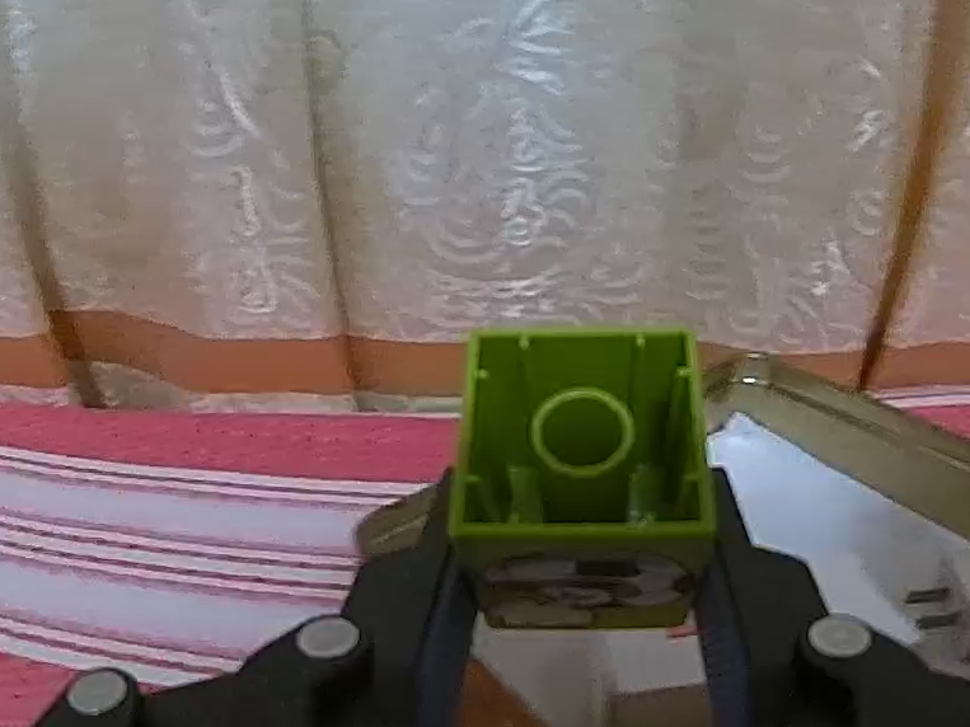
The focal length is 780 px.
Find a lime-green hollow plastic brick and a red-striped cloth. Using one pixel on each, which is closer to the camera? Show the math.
Lime-green hollow plastic brick: at (580, 495), depth ≈ 9.5 cm
Red-striped cloth: at (15, 529), depth ≈ 24.2 cm
Compare the depths: 9.5 < 24.2
Closer: lime-green hollow plastic brick
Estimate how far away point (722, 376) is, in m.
0.32
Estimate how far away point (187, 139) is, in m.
0.29
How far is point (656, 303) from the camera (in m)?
0.37
